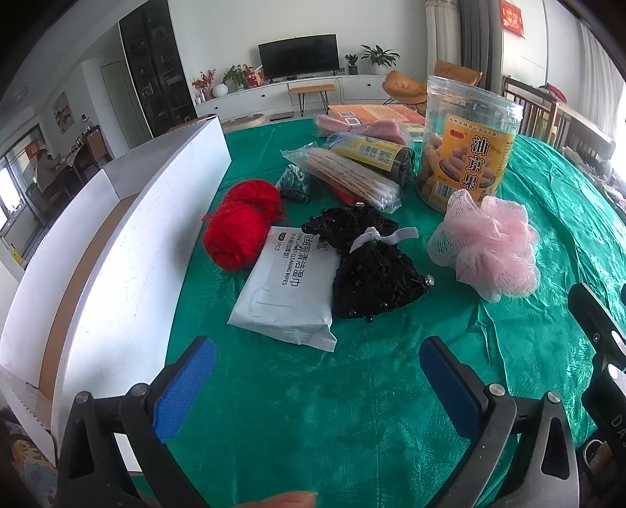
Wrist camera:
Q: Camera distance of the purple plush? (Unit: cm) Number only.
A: Not found.
Q: What distance is there between the spot at pixel (188, 318) and the spot at pixel (263, 237)? (Unit: cm) Number only.
A: 11.7
Q: how far apart the spot at pixel (455, 179) and the long white cardboard box at pixel (129, 250)
(Unit: cm) Number only.
A: 33.8
